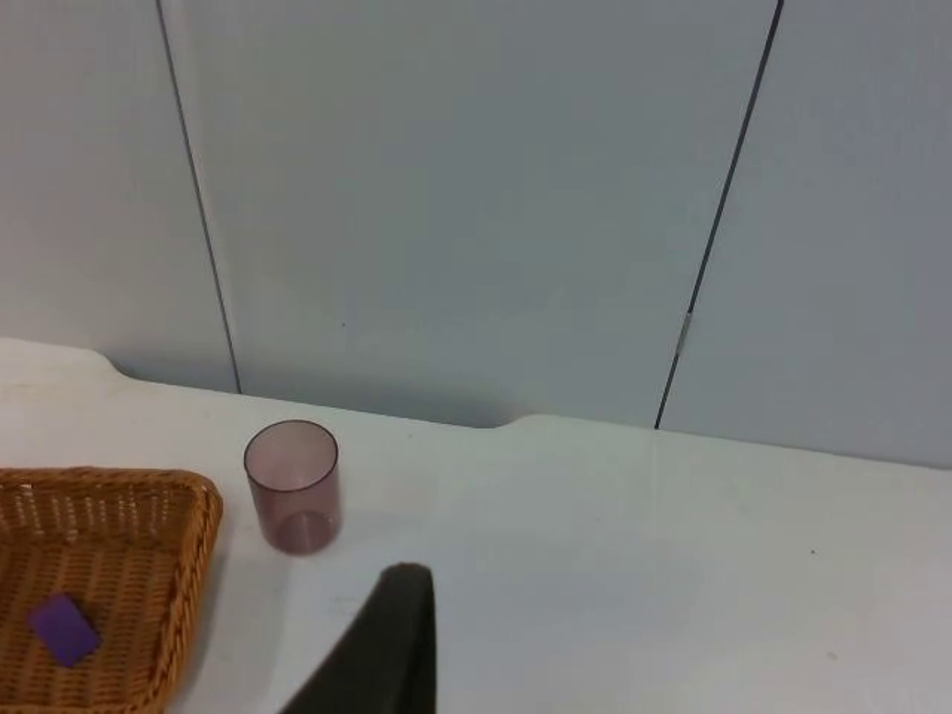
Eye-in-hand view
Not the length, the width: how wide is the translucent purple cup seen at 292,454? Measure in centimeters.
6.2 centimeters
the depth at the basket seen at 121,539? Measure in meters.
0.708 meters
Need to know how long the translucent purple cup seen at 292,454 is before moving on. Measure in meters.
0.101 meters
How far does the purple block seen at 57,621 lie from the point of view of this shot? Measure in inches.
25.0 inches
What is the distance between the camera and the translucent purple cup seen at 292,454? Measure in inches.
27.3 inches
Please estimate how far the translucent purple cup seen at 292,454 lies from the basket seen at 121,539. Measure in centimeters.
15.1 centimeters
